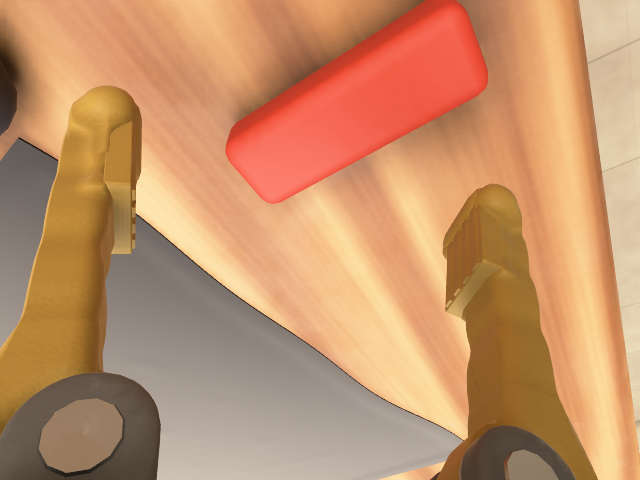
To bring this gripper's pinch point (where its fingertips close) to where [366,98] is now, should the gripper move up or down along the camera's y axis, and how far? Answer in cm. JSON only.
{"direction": "up", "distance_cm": 2.5}

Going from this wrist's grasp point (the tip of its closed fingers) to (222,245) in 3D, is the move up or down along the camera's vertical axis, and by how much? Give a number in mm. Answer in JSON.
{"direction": "down", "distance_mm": 23}

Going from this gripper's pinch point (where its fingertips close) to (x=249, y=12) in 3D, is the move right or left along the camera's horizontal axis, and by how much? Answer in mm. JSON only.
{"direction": "left", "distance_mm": 20}

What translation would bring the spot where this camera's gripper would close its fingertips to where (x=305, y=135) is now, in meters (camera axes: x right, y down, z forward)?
(-0.002, -0.015, 0.007)

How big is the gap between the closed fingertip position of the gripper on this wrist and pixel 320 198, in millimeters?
53

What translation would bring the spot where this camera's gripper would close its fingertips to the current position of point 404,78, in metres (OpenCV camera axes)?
(0.029, -0.030, -0.005)

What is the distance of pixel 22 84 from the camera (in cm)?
15.2

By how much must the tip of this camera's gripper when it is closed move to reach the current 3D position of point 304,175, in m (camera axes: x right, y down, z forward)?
(-0.003, -0.003, 0.017)

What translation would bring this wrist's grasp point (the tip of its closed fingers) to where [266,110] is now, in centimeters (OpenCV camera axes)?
(-1.6, -2.5, 1.2)

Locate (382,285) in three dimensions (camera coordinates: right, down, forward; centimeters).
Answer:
(3.3, 2.4, 22.4)

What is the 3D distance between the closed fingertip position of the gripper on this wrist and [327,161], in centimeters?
1.6

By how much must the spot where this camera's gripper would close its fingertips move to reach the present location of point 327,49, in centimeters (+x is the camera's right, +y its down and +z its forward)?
(0.6, -4.6, 1.2)

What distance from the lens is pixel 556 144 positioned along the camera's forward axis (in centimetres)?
17.1

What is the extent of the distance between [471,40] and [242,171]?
84mm

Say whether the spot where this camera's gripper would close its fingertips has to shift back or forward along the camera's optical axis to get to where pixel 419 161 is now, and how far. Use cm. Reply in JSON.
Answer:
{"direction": "forward", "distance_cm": 4.1}

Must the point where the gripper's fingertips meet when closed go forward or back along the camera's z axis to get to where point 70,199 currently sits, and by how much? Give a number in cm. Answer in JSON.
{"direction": "back", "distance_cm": 5.0}

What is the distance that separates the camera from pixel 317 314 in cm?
23.8

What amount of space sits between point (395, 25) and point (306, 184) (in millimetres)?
59

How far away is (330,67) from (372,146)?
0.097 ft

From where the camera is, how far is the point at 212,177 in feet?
0.587
